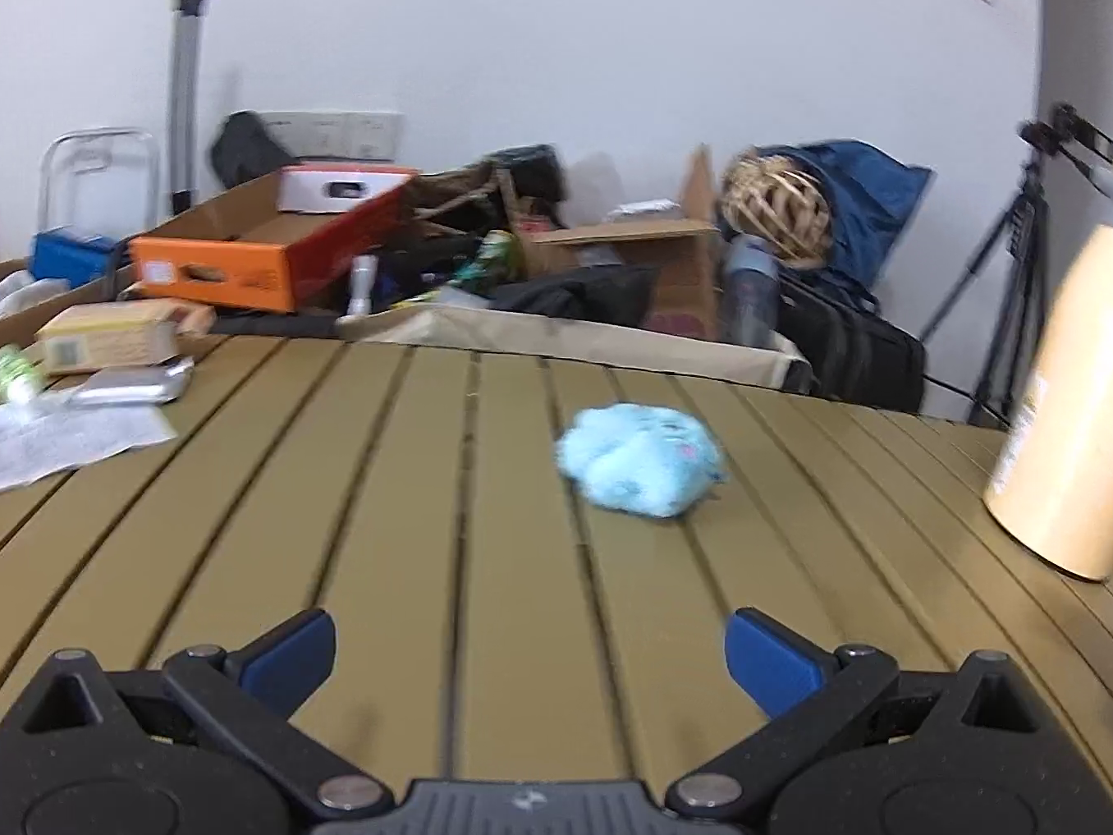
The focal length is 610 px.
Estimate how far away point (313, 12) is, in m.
0.823
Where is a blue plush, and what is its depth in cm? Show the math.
Location: (639, 459)
Edges: (556, 452), (724, 469)
Span in the image = √((724 − 556)² + (469 − 452)²) = 169 px
Physical span ≈ 9.9 cm
Distance from the camera = focal length × physical span ÷ span in the image = 610 × 9.9 ÷ 169 = 35.7 cm
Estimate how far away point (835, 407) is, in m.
0.567
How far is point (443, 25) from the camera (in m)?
0.860
